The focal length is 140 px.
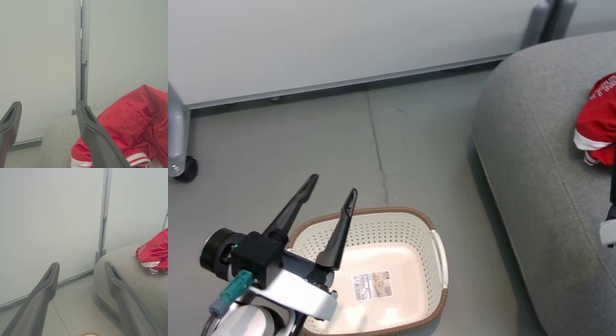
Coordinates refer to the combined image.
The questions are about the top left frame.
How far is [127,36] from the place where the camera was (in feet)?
2.602

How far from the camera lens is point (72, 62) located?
71.6 cm

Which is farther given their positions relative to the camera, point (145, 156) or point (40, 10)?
point (40, 10)

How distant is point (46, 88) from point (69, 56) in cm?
20.4

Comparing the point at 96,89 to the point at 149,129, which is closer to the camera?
the point at 149,129

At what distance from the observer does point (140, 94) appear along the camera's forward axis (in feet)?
0.834

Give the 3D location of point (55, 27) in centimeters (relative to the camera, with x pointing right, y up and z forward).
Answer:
(-12.9, 26.0, 62.7)

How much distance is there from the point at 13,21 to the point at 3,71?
22.5cm

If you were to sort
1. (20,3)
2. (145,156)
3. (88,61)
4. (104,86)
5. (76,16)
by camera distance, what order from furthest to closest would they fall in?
(104,86)
(88,61)
(76,16)
(20,3)
(145,156)

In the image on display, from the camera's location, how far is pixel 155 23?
2.695ft

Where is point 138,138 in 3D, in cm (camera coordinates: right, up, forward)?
(8.9, -9.2, 24.9)

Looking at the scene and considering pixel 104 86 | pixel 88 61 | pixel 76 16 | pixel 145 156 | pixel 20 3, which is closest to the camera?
pixel 145 156

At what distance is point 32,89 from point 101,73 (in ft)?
1.279

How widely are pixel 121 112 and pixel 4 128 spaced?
21.6 centimetres

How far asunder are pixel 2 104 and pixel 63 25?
491mm

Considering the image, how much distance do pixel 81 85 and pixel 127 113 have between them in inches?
21.23

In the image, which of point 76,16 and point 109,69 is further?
point 109,69

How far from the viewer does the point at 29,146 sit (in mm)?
784

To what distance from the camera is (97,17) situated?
69.7 centimetres

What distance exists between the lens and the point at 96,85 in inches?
32.30

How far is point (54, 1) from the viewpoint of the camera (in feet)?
1.939

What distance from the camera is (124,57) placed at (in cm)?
83.2

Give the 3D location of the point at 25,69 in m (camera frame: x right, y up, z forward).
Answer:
(-0.278, 0.073, 0.616)
